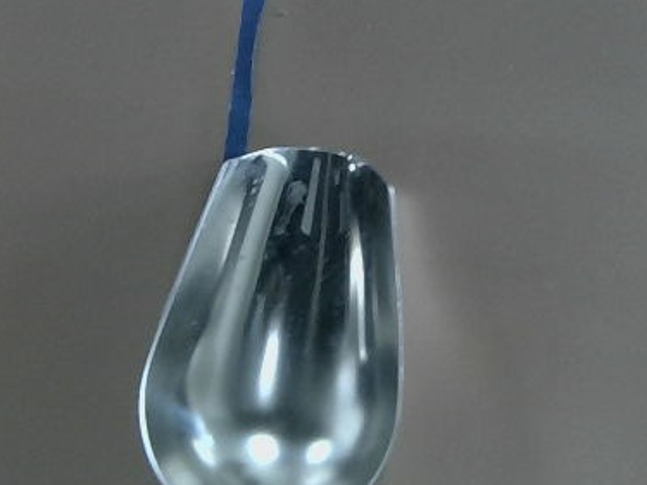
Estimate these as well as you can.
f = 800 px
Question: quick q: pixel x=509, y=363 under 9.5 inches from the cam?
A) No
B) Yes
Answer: A)

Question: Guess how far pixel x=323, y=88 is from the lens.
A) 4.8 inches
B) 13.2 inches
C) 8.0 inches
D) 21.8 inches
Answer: B)

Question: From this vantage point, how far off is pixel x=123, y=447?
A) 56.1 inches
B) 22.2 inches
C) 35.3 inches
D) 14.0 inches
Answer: D)

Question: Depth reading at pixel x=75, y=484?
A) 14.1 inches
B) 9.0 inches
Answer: A)

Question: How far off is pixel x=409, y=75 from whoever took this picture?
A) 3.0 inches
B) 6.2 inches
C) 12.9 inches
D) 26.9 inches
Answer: C)

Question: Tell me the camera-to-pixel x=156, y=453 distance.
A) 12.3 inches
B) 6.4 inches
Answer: A)

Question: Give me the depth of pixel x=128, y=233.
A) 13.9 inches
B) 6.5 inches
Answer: A)

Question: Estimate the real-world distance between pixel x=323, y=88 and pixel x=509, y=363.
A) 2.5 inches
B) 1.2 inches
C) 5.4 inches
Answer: C)

